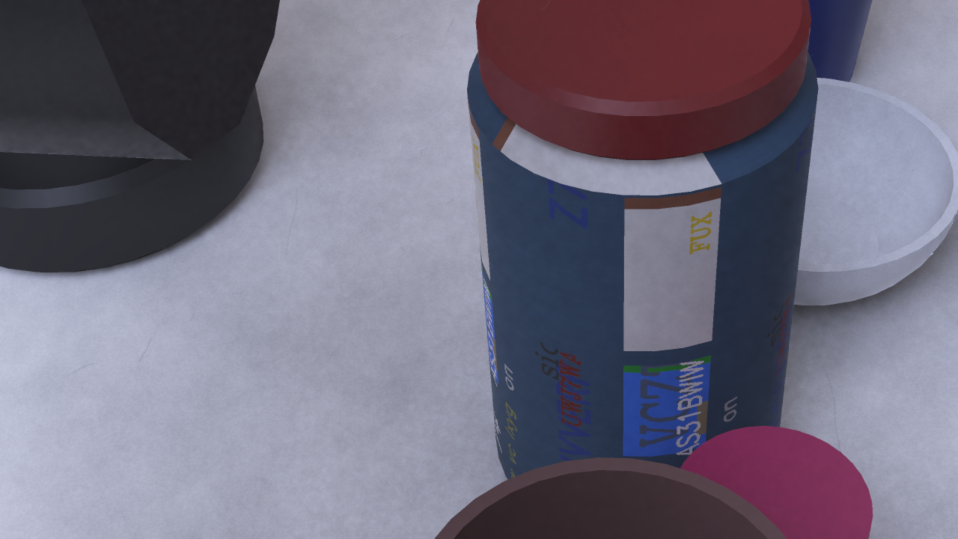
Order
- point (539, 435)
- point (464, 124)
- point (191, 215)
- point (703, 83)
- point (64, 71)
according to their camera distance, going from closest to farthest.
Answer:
point (64, 71) → point (703, 83) → point (539, 435) → point (191, 215) → point (464, 124)

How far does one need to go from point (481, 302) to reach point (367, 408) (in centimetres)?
5.2

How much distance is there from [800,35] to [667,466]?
3.72 inches

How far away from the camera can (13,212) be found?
47.3cm

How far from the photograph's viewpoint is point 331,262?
19.33 inches

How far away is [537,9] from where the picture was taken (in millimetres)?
330

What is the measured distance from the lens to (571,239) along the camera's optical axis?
32.9 cm

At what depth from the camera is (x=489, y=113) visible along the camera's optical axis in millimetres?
333

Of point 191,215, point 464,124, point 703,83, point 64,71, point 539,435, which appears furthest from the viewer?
point 464,124

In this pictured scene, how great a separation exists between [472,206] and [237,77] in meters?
0.305

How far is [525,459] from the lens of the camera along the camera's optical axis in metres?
0.397

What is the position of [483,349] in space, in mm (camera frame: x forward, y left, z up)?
(460, -1, -24)

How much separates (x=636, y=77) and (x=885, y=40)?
0.898 ft

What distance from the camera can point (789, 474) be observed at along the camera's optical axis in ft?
1.117

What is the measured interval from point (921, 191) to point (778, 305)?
0.440 feet

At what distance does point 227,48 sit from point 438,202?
1.022 feet

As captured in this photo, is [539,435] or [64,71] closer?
[64,71]

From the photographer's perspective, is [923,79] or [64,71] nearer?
[64,71]

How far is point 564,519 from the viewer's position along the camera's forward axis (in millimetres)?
297

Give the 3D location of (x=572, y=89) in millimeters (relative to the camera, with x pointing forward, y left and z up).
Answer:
(310, -19, 36)

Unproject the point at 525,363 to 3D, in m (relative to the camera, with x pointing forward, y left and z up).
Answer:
(0.369, -0.011, -0.022)

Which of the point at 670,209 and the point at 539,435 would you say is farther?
the point at 539,435

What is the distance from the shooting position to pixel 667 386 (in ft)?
1.169
